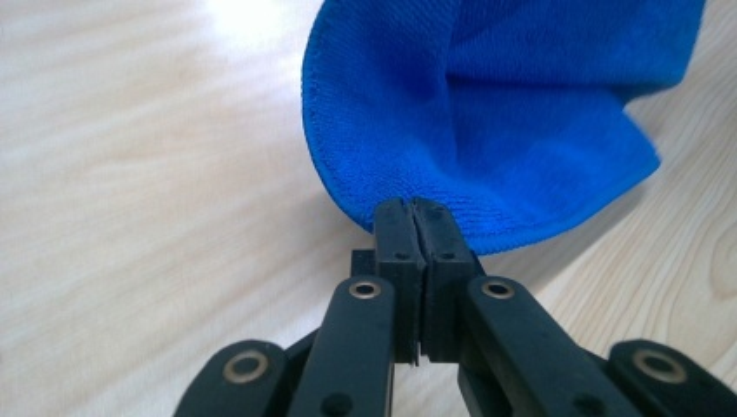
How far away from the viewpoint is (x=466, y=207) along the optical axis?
14.3 centimetres

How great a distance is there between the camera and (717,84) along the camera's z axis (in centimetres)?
27.1

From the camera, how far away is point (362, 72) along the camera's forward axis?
13.3cm

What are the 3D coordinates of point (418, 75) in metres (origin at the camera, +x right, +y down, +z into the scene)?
(0.020, -0.052, 0.148)

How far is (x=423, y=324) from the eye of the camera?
0.08 meters

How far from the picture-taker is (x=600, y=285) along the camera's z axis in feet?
0.54

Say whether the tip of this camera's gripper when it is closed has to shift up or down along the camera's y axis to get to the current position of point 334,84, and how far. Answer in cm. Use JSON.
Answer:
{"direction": "up", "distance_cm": 4.8}

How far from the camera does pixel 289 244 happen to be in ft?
0.55

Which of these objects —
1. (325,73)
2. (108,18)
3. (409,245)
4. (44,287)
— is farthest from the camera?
(108,18)

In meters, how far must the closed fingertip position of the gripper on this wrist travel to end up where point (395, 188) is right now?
0.03

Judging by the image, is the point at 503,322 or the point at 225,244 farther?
the point at 225,244

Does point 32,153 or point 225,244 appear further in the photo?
point 32,153

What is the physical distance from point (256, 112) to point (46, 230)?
0.11 m

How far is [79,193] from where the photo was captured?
0.573ft

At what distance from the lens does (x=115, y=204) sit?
173 millimetres

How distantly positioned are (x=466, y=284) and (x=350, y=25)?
0.289 feet

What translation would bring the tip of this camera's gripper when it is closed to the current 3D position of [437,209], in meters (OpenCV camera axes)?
(0.009, -0.006, -0.004)

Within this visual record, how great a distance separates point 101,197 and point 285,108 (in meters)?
0.10

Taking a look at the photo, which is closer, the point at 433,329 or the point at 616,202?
the point at 433,329

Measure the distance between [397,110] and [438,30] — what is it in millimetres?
33

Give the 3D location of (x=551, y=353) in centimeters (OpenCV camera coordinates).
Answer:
(2.7, 2.1, 5.5)

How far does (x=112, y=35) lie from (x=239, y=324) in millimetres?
231

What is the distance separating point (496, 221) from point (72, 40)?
0.948 ft

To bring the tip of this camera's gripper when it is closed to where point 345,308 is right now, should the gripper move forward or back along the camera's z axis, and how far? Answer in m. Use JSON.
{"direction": "back", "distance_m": 0.045}

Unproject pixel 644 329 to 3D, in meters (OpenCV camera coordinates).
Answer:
(0.115, 0.051, 0.155)

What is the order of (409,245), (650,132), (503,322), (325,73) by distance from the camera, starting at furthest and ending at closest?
(650,132) > (325,73) > (409,245) > (503,322)

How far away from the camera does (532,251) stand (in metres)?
0.17
